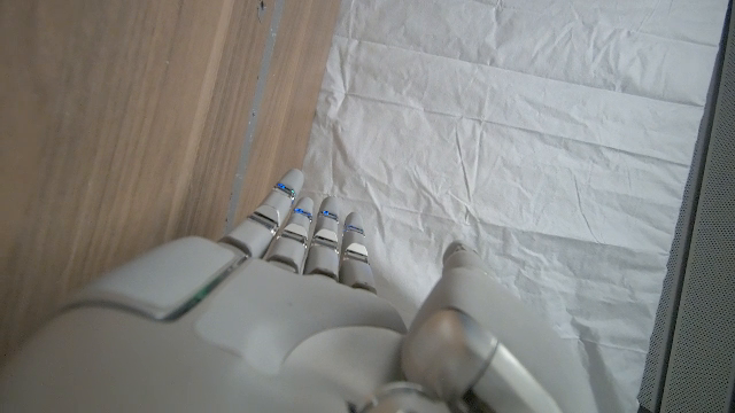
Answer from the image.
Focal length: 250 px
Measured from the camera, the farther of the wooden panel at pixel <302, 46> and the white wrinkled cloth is the white wrinkled cloth.
